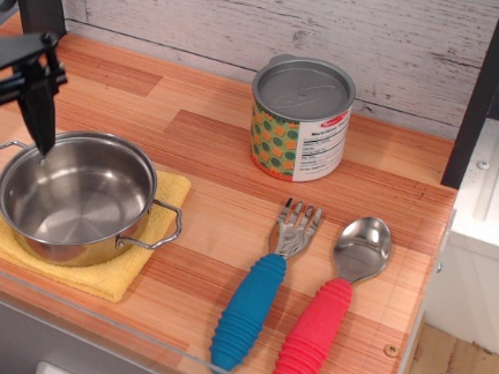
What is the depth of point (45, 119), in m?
0.388
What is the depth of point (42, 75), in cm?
37.5
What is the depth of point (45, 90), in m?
0.376
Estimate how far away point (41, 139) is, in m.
0.396
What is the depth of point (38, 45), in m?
0.369
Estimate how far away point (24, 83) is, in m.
0.378
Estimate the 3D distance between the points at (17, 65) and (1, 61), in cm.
2.8
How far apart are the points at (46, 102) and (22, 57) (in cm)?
2.9
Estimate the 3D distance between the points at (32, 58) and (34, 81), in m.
0.016
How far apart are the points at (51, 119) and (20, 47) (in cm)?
4.3
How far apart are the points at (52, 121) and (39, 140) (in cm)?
1.4
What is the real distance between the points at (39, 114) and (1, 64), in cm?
3.7
